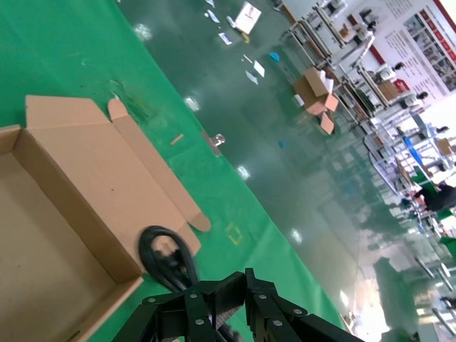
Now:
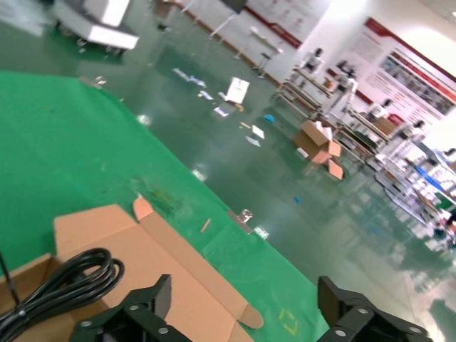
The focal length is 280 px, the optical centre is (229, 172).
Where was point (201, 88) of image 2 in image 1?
[209, 7]
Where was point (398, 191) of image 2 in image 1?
[381, 157]
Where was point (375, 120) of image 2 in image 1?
[380, 82]
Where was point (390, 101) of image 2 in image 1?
[402, 65]
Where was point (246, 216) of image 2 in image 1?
[219, 141]
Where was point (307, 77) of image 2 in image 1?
[325, 20]
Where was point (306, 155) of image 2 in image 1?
[302, 104]
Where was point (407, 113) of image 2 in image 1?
[414, 82]
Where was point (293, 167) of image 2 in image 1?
[287, 113]
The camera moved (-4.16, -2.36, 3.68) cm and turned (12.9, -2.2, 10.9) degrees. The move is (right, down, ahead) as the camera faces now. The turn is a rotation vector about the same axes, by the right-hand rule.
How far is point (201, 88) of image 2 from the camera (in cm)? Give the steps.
Same point in image 1: (209, 7)
Lens distortion: small
Corrected for the turn = (209, 7) rotated by (-12.9, 2.2, -10.9) degrees = (199, 88)
Disparity in x = 199 - 201 = -2 px, too small to triangulate
Depth by eye ≈ 394.5 cm
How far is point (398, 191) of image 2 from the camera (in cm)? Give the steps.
Same point in image 1: (381, 157)
Lens distortion: small
Corrected for the turn = (381, 157) rotated by (-12.9, 2.2, -10.9) degrees = (396, 190)
Disparity in x = 396 - 398 = -2 px, too small to triangulate
Depth by eye ≈ 603.2 cm
